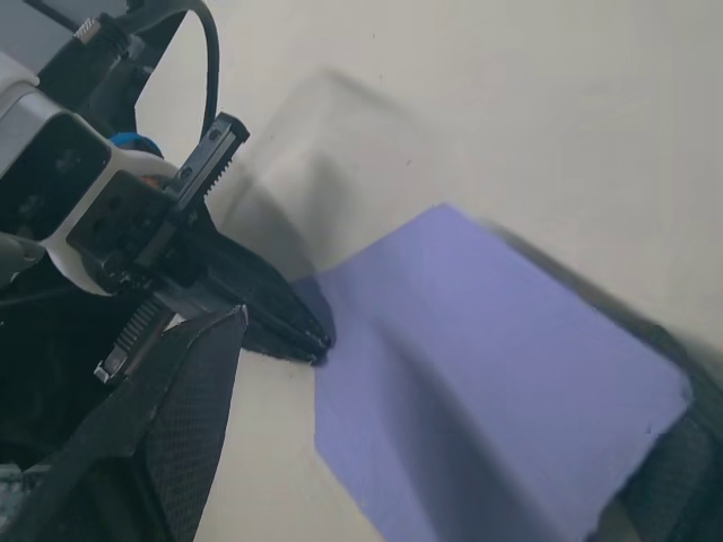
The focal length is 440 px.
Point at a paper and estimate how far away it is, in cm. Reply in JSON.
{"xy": [488, 411], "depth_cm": 9.9}
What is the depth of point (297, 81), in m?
0.239
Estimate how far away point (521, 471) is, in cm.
8.9
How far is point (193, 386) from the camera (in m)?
0.073
